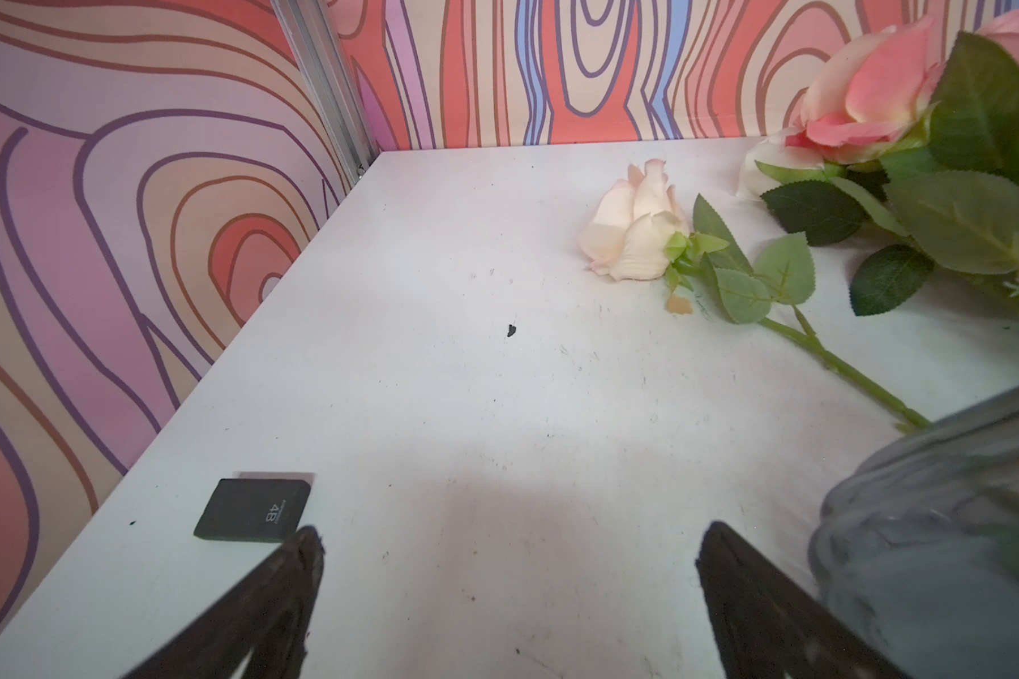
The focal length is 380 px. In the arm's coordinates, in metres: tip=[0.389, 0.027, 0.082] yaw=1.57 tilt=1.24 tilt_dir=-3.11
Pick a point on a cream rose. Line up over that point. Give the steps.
Cream rose: pixel (637, 230)
Going straight down, the gripper lands at: (524, 614)
Error right in the image: about 0.072 m
Error up in the image: about 0.151 m
Image right, in the arm's axes = (cos(yaw), sin(yaw)) = (cos(1.57), sin(1.57)) = (0.001, 1.000)
Image up, in the arm's axes = (-sin(yaw), cos(yaw)) = (-1.000, 0.001)
Move = error right * image right + error up * image up = 0.072 * (0.001, 1.000) + 0.151 * (-1.000, 0.001) = (-0.151, 0.072) m
New position = tip + move = (0.389, 0.027) + (-0.151, 0.072) = (0.238, 0.099) m
Distance to move = sqrt((-0.151)^2 + 0.072^2) = 0.167 m
Lined up before the move (within 0.02 m)? 0.167 >= 0.02, so no
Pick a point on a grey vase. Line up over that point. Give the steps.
Grey vase: pixel (930, 529)
Going straight down, the gripper lands at: (524, 614)
Error right in the image: about 0.103 m
Error up in the image: about 0.001 m
Image right, in the arm's axes = (cos(yaw), sin(yaw)) = (cos(1.57), sin(1.57)) = (0.001, 1.000)
Image up, in the arm's axes = (-sin(yaw), cos(yaw)) = (-1.000, 0.001)
Move = error right * image right + error up * image up = 0.103 * (0.001, 1.000) + 0.001 * (-1.000, 0.001) = (-0.001, 0.103) m
New position = tip + move = (0.389, 0.027) + (-0.001, 0.103) = (0.388, 0.130) m
Distance to move = sqrt((-0.001)^2 + 0.103^2) = 0.103 m
Lined up before the move (within 0.02 m)? 0.103 >= 0.02, so no
